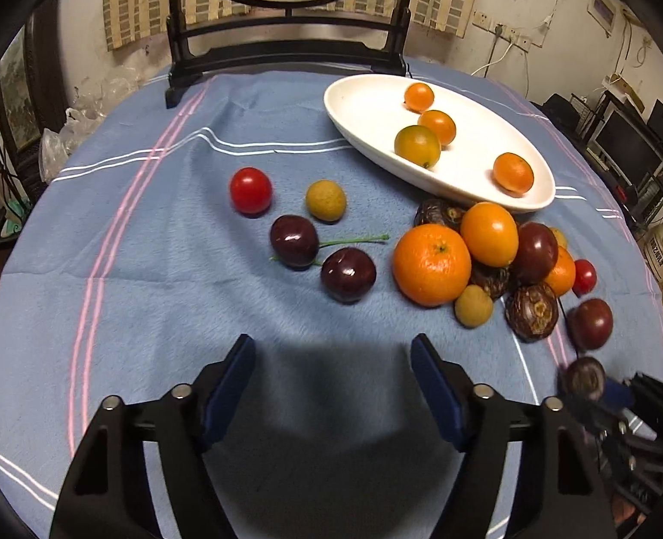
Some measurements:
Distance (pixel 214,115, the blue tablecloth located at 142,290): 0.191 meters
the blue tablecloth located at 142,290 depth from viewpoint: 0.130 meters
pixel 267,217 z-depth: 0.170 meters
